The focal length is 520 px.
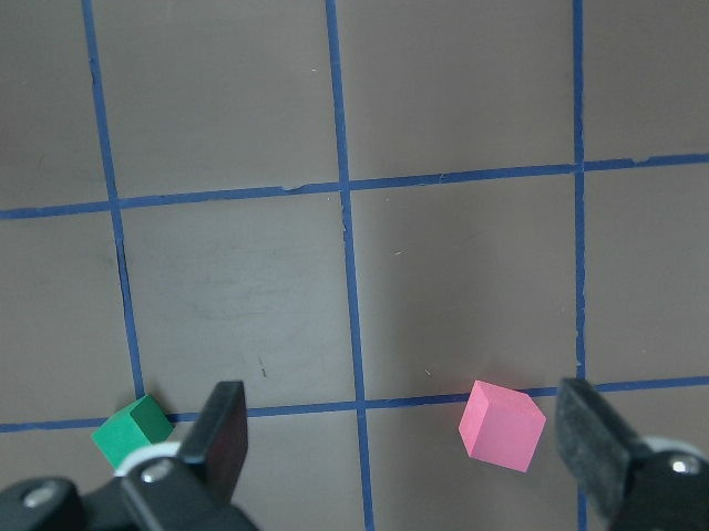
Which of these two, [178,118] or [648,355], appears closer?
[178,118]

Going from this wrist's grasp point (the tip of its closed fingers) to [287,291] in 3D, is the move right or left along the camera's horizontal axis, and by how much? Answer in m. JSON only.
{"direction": "left", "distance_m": 0.092}

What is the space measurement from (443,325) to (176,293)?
0.932 feet

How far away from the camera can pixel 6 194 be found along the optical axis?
1.741 feet

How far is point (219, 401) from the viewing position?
0.130 meters

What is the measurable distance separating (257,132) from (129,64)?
0.141 metres

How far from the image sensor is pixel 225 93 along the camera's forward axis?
514mm

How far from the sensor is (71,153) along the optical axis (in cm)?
52.4

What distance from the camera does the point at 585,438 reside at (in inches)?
4.91

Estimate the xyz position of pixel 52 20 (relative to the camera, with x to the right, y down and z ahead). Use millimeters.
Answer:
(-304, -239, 504)

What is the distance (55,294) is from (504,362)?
0.483 meters

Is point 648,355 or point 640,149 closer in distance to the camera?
point 640,149

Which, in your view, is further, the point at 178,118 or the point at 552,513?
the point at 552,513

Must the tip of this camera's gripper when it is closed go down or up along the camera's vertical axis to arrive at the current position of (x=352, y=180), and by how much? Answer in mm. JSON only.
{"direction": "up", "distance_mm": 123}

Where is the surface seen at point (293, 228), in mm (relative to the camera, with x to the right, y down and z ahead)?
(-73, -37, 535)

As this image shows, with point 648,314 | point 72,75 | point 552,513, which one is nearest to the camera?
point 72,75

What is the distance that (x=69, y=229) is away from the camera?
1.759ft

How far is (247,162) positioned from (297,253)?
106mm

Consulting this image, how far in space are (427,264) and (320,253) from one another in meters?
0.111

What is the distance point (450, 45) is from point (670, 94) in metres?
0.225

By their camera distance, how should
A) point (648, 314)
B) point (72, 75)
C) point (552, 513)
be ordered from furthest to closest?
1. point (552, 513)
2. point (648, 314)
3. point (72, 75)

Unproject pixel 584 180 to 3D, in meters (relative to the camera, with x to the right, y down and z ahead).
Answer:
(0.224, -0.084, 0.526)

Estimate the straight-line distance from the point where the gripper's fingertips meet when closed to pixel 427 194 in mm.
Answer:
389

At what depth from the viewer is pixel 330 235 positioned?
0.536 m

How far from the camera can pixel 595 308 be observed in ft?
1.794

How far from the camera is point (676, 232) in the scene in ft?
1.753

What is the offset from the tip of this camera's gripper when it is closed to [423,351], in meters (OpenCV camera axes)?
(0.053, 0.055, 0.396)
